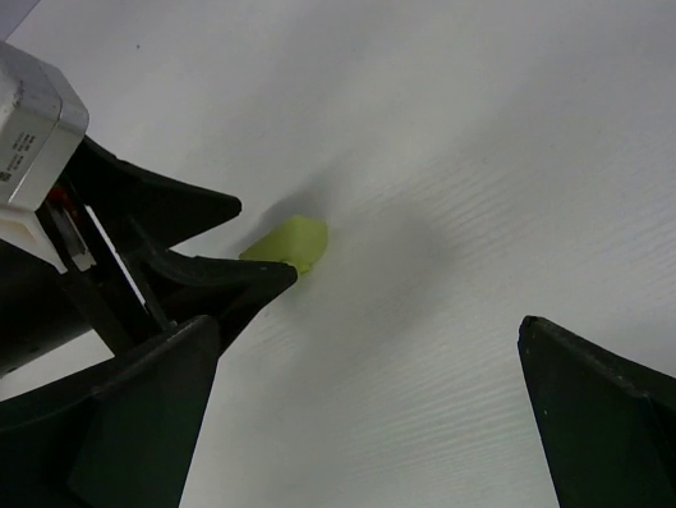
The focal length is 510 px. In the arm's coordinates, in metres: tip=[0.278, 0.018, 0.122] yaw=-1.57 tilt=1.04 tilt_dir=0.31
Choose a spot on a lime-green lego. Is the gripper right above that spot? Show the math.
Lime-green lego: pixel (298, 242)
Where the gripper would land: (485, 319)
Gap right in the picture ≈ -0.101 m
Gap up in the picture ≈ 0.044 m
Picture right, in the arm's axes = (cos(yaw), sin(yaw)) = (cos(-1.57), sin(-1.57)) = (0.001, -1.000)
Picture up, in the arm's axes = (-sin(yaw), cos(yaw)) = (1.000, 0.001)
Move = gap right × picture right + gap up × picture up = -0.101 × (0.001, -1.000) + 0.044 × (1.000, 0.001) = (0.044, 0.101) m
Target = tip + move = (0.278, 0.018) + (0.044, 0.101) = (0.322, 0.119) m
Length of the move = √(0.044² + 0.101²) = 0.110 m
Lined up (within 0.02 m)? 0.110 ≥ 0.02, so no
